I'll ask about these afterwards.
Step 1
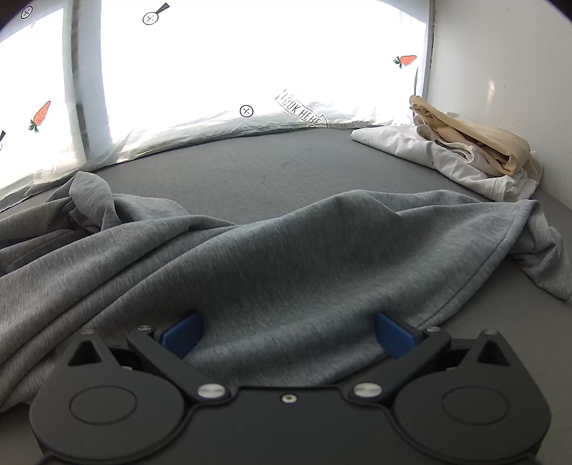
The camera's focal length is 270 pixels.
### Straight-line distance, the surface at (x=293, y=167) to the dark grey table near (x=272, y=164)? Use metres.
0.032

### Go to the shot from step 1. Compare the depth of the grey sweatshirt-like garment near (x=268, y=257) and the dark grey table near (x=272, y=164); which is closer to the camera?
grey sweatshirt-like garment

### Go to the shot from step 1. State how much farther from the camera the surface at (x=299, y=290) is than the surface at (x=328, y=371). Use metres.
0.034

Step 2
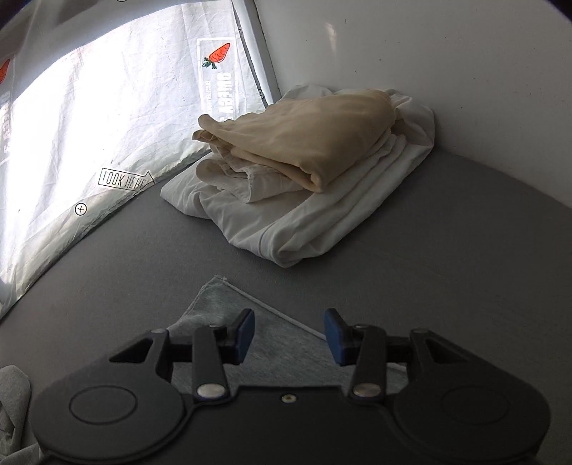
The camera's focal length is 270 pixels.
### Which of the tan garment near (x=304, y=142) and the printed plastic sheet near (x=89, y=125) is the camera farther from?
printed plastic sheet

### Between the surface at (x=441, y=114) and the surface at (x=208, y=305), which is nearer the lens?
surface at (x=208, y=305)

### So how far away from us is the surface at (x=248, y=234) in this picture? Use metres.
0.271

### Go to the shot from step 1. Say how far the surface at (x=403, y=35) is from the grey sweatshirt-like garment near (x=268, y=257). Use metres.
0.716

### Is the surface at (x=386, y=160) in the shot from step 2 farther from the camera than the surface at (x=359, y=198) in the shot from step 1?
Yes

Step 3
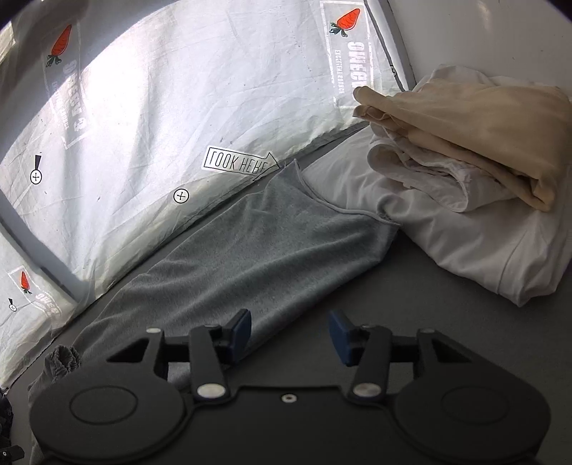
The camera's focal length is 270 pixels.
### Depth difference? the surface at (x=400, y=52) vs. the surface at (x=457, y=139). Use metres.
0.223

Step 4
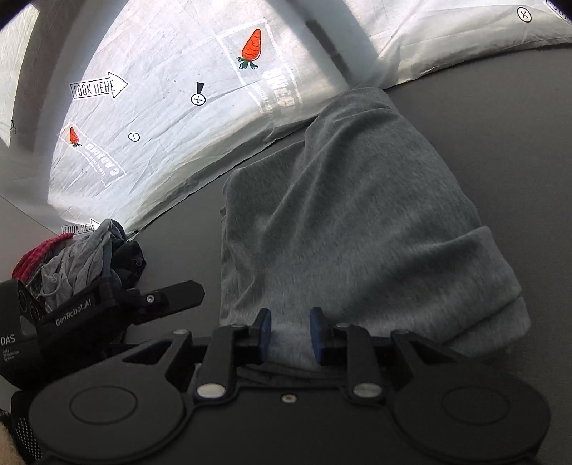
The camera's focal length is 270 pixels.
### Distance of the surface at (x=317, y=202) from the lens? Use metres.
0.171

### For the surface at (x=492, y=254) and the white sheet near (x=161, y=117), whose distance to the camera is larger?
white sheet near (x=161, y=117)

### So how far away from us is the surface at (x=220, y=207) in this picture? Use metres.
0.420

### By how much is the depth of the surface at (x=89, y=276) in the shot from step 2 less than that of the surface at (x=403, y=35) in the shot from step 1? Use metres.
0.147

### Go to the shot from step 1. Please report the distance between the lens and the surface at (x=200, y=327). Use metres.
0.119

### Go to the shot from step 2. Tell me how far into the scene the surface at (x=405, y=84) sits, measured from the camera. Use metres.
0.327

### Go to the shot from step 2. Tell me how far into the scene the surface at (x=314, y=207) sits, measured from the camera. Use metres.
0.249

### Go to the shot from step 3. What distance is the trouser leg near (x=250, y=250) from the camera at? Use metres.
0.333

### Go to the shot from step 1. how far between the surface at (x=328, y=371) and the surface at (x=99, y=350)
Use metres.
0.100

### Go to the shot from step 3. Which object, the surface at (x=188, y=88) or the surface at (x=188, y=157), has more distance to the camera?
surface at (x=188, y=157)

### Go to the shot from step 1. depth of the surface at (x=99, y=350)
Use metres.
0.063

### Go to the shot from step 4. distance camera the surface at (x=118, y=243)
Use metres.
0.523

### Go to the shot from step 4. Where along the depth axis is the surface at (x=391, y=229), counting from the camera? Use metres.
0.128

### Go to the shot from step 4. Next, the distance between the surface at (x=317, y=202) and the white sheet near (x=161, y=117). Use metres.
0.438

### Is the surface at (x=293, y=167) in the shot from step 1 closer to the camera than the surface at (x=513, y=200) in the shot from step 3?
No

